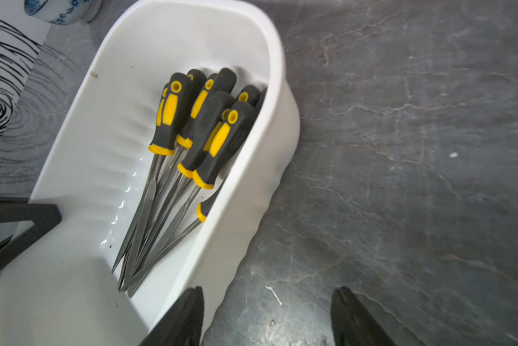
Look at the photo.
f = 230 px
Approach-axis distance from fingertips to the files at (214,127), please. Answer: Roughly 8.0 cm ahead of the tips.
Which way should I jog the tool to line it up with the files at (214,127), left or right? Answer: Left!
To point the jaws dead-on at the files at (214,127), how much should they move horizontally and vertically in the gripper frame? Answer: Move the gripper 3.5 cm left and 4.2 cm up.
